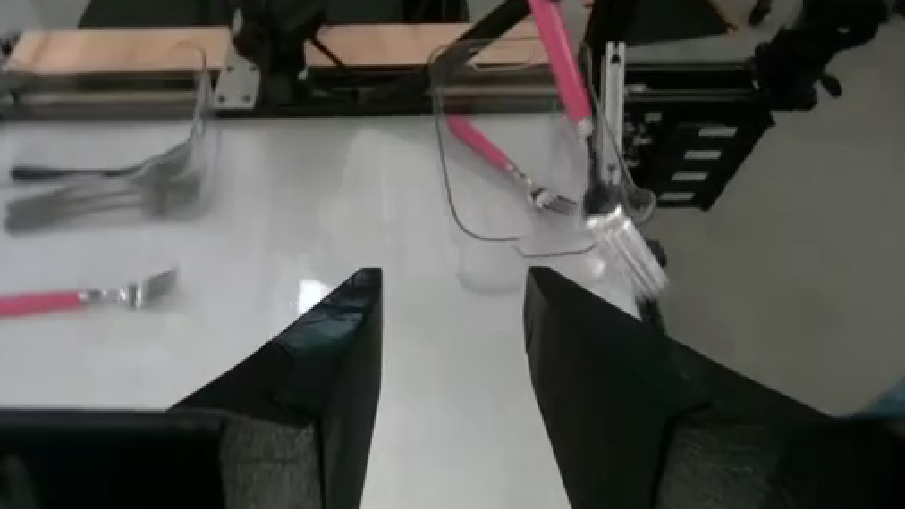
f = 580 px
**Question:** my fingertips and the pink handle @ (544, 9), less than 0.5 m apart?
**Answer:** Yes

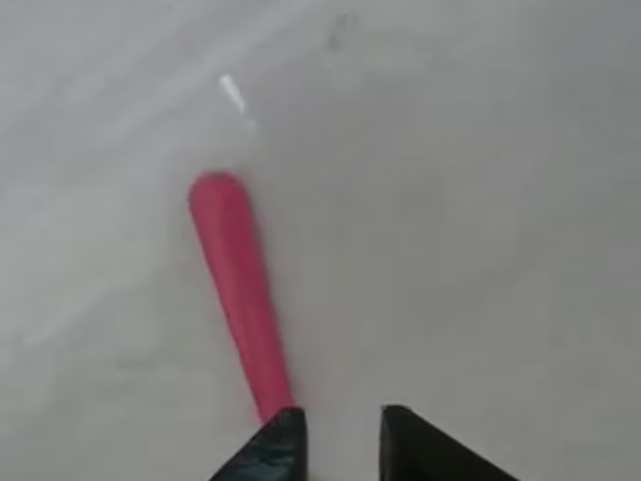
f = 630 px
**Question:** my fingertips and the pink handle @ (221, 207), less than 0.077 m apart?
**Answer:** No

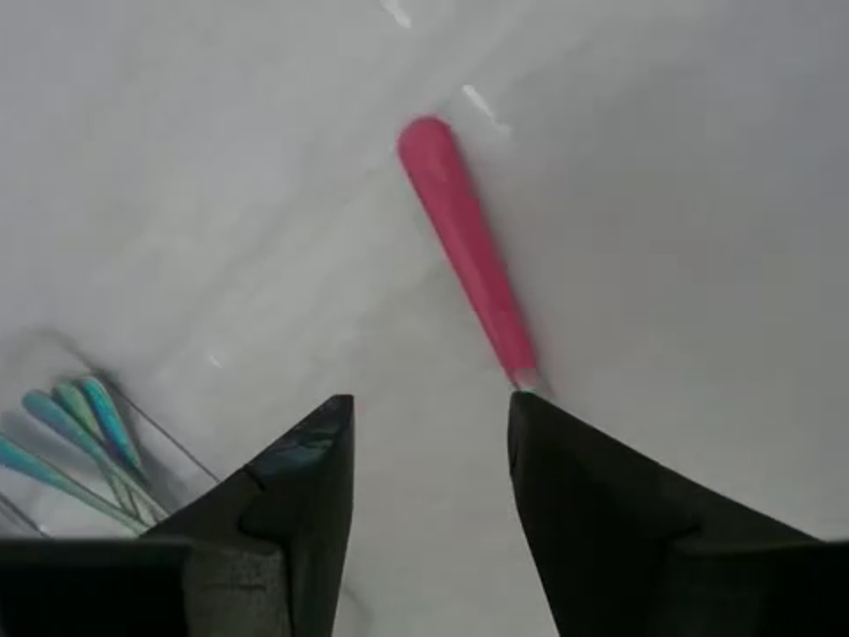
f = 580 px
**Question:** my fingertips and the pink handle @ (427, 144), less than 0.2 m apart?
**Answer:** Yes

